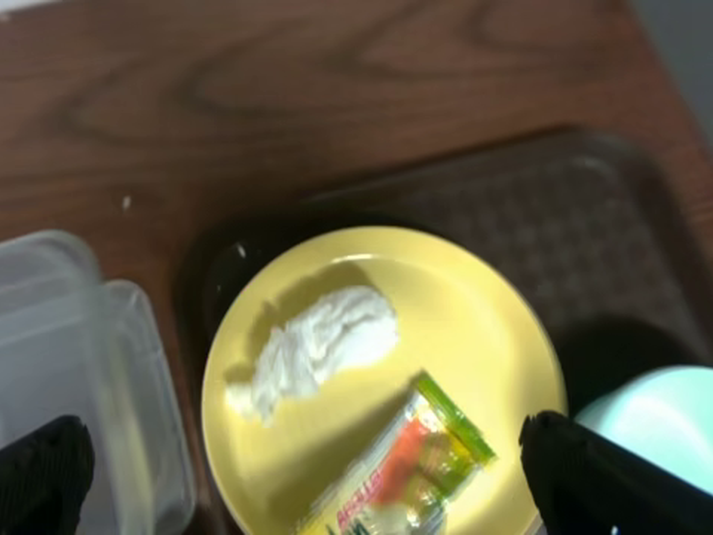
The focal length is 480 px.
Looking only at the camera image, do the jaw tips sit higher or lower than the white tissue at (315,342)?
lower
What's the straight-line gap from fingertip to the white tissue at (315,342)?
15.4 cm
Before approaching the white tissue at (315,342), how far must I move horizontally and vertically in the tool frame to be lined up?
0.7 cm right; 7.1 cm down
